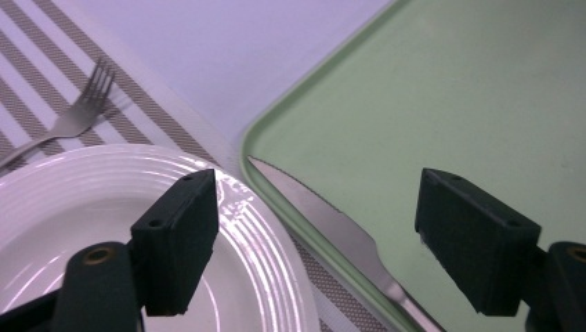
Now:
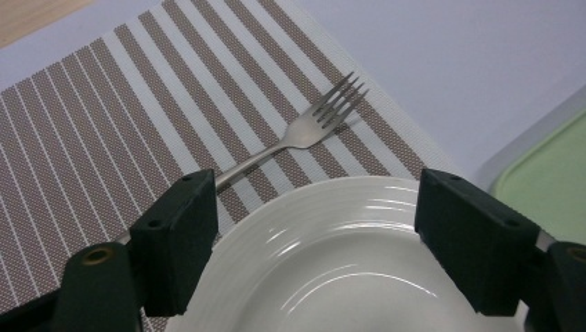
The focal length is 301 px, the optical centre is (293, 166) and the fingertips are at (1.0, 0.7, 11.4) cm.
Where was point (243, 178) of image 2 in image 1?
[8, 173]
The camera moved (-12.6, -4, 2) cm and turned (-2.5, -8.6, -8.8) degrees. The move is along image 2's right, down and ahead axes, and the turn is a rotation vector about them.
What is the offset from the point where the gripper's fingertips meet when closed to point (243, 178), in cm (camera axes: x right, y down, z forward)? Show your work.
Same point in image 1: (8, 173)
Lens distortion: small
Without the rotation = (8, 173) rotated by (2.5, 8.6, 8.8) degrees = (86, 124)
Disparity in x = 86 - 243 = -157 px
Pixels from centre = 86 - 293 = -207 px
Depth = (focal length × move right - pixels from centre × move ahead) / disparity = (301 × (-12.6) - (-207) × 2) / (-157) = (-3792.6 - (-414)) / (-157) = -3378.6 / (-157) = 21.5 cm
Right of the camera = (x - centre x) × depth / focal length = (243 - 293) × 21.5 / 301 = -3.6 cm
Down from the camera = (y - centre y) × depth / focal length = (178 - 166) × 21.5 / 301 = 0.9 cm
Offset = (right, down, depth) - fingertips = (-3.6, 0.9, 21.5) - (1.0, 0.7, 11.4) = (-4.6, 0.2, 10.1) cm
Between the fingers? no
